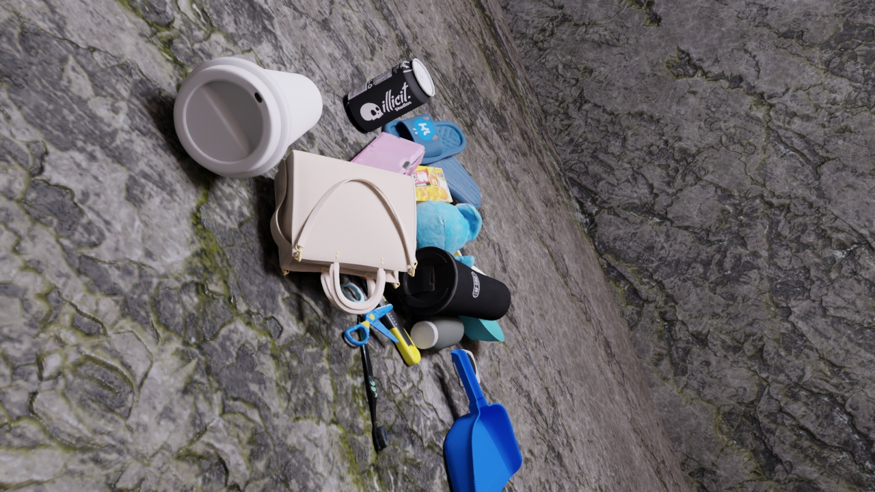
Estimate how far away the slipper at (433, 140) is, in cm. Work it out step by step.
Opposite edges: (383, 127), (465, 145)
Real size across the view ≈ 17.0 cm
Size in pixels = √((465 − 383)² + (145 − 127)²) = 84 px
Focal length ≈ 630 px
Depth = focal length × real size ÷ size in pixels = 630 × 17.0 ÷ 84 = 127.5 cm
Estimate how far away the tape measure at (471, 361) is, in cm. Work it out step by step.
Opposite edges: (460, 348), (480, 383)
Real size across the view ≈ 7.2 cm
Size in pixels = √((480 − 460)² + (383 − 348)²) = 40 px
Depth = focal length × real size ÷ size in pixels = 630 × 7.2 ÷ 40 = 113.4 cm
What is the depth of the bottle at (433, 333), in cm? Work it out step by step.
Opposite edges: (409, 333), (464, 333)
Real size across the view ≈ 8.9 cm
Size in pixels = 464 − 409 = 55 px
Depth = focal length × real size ÷ size in pixels = 630 × 8.9 ÷ 55 = 101.9 cm
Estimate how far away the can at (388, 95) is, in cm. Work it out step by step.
Opposite edges: (348, 117), (429, 73)
Real size across the view ≈ 16.3 cm
Size in pixels = √((429 − 348)² + (117 − 73)²) = 92 px
Depth = focal length × real size ÷ size in pixels = 630 × 16.3 ÷ 92 = 111.6 cm
